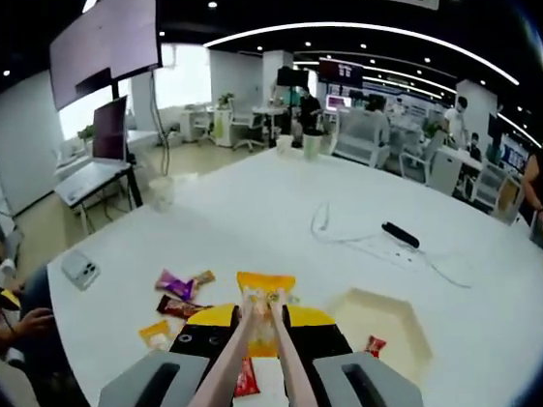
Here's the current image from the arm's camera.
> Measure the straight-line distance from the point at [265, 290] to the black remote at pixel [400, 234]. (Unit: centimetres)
45.4 centimetres
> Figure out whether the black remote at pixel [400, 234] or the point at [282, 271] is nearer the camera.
The point at [282, 271]
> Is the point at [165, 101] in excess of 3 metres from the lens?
Yep
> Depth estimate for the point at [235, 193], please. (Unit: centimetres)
62.0 centimetres
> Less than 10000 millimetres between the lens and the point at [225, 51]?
Yep
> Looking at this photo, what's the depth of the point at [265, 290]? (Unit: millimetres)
134 millimetres
